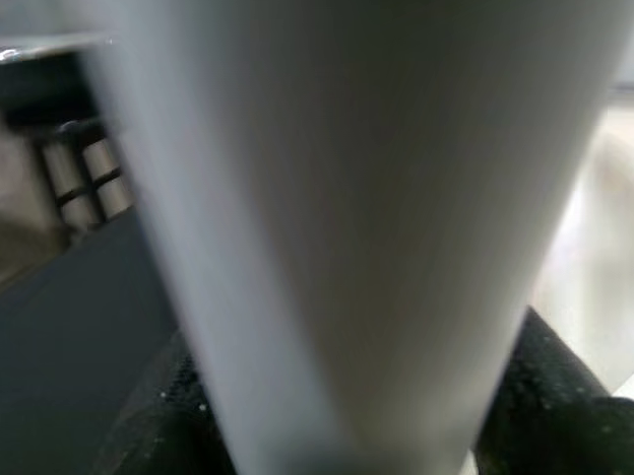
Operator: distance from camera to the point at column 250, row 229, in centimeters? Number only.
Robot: 6.1
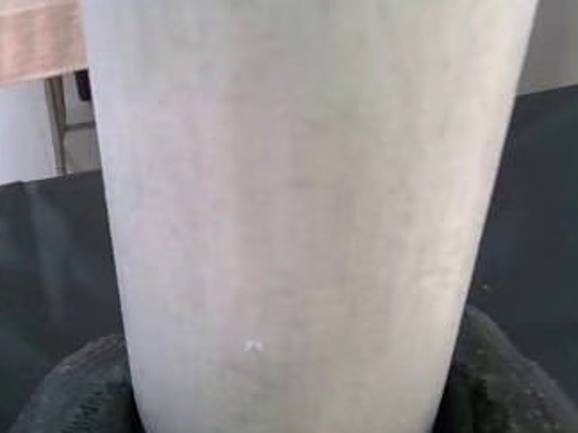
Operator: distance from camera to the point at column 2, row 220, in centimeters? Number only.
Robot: 31.4
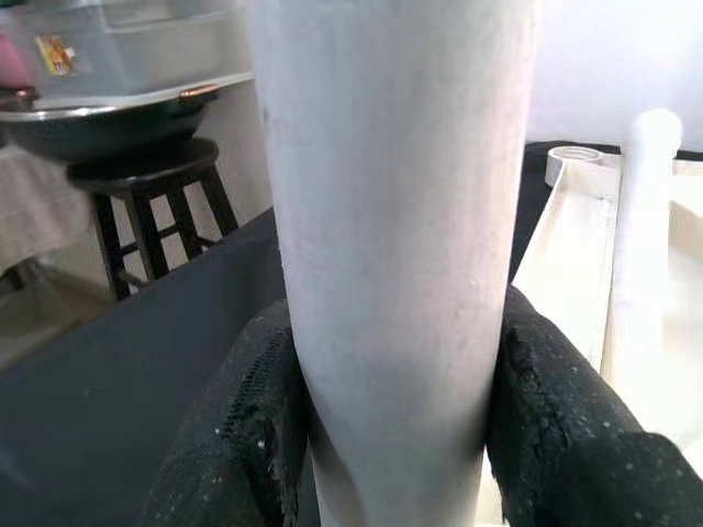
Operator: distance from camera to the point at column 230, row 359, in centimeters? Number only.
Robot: 7.1
